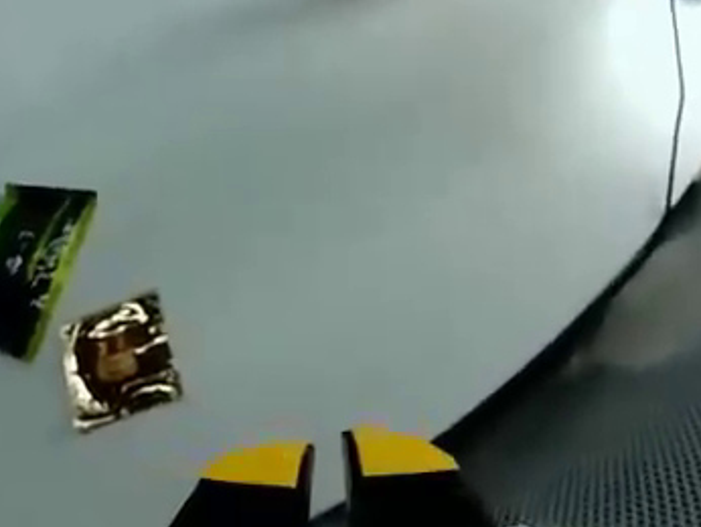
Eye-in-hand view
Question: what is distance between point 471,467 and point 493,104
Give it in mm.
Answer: 244 mm

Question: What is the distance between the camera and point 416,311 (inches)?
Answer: 8.4 in

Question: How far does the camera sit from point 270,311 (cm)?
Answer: 21.1 cm

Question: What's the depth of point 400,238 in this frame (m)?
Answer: 0.233 m

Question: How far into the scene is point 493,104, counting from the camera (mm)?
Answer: 290 mm

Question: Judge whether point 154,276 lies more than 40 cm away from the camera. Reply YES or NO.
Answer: NO

